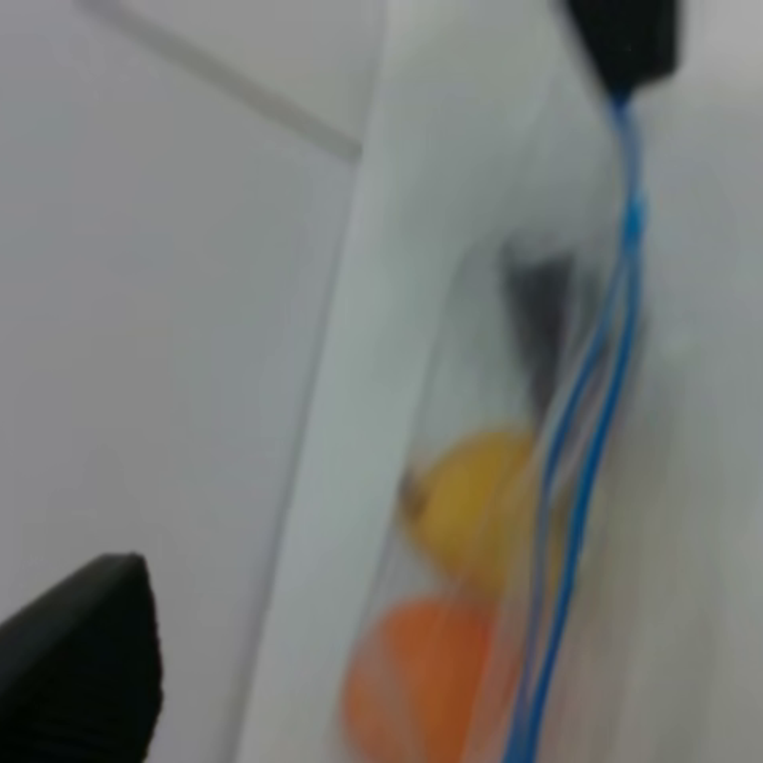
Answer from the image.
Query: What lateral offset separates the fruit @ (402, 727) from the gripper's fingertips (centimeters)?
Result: Left: 4.0 cm.
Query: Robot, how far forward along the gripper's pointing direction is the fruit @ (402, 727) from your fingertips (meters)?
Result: Roughly 0.244 m.
